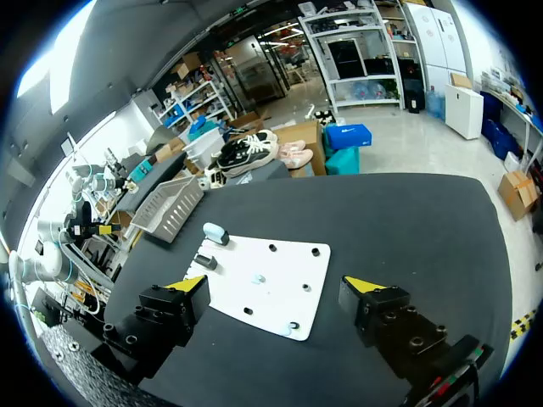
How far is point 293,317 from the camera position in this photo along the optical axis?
0.23 metres

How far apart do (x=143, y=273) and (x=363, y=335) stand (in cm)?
63.1

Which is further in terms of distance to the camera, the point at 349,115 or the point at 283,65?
the point at 283,65

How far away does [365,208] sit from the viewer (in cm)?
30.6

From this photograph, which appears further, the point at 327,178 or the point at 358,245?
the point at 327,178

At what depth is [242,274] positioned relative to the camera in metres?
0.31

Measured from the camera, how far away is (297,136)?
1.16 metres

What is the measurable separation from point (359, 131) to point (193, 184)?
3.893 ft

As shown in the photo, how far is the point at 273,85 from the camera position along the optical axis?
415.7 centimetres

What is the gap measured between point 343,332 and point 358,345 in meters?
0.03

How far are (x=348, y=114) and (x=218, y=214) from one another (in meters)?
2.69

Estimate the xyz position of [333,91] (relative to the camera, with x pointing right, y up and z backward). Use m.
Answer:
(0.956, 2.007, -2.362)

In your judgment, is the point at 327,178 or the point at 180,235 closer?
the point at 327,178

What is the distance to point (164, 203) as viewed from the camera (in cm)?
73.8

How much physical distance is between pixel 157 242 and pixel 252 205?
0.39 m

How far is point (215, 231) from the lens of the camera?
1.156ft

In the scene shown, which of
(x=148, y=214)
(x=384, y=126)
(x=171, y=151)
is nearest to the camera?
(x=148, y=214)

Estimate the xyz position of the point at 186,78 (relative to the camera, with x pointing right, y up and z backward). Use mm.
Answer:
(-1868, 2827, -2615)

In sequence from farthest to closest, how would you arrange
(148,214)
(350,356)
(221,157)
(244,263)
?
(221,157)
(148,214)
(244,263)
(350,356)

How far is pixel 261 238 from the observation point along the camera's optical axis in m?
0.36

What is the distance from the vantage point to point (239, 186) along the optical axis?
531mm

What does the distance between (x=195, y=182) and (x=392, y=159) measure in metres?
1.63

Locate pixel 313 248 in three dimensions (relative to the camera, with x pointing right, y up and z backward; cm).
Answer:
(6.1, -5.7, -27.5)
